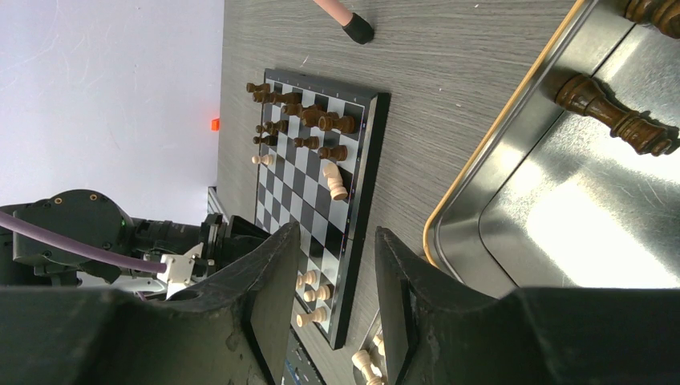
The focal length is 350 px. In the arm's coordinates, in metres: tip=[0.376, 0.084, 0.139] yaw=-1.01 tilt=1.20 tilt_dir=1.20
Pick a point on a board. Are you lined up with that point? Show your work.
Board: pixel (293, 192)
Spot straight below the gripper: (502, 216)
Error right in the image ≈ -0.285 m
Error up in the image ≈ 0.004 m
Image right, in the arm's axes = (cos(yaw), sin(yaw)) = (cos(-1.01), sin(-1.01)) = (0.532, -0.847)
Image up, in the arm's axes = (-sin(yaw), cos(yaw)) = (0.847, 0.532)
Move = error right × image right + error up × image up = -0.285 × (0.532, -0.847) + 0.004 × (0.847, 0.532) = (-0.148, 0.244) m
Target = tip + move = (0.376, 0.084) + (-0.148, 0.244) = (0.228, 0.328) m
Length of the move = √((-0.148)² + 0.244²) = 0.285 m
Lined up (within 0.02 m)? 0.285 ≥ 0.02, so no
